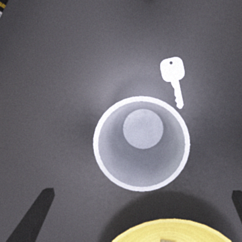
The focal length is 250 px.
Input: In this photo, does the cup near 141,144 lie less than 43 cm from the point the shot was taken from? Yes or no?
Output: Yes.
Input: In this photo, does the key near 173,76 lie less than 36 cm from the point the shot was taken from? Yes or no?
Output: Yes.
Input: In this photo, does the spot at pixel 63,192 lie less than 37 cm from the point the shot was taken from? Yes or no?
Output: Yes.
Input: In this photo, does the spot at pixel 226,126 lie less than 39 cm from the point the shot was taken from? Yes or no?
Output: Yes.
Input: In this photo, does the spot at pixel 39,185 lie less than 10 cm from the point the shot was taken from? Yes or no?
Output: No.
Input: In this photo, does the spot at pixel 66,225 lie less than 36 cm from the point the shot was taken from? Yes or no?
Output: Yes.
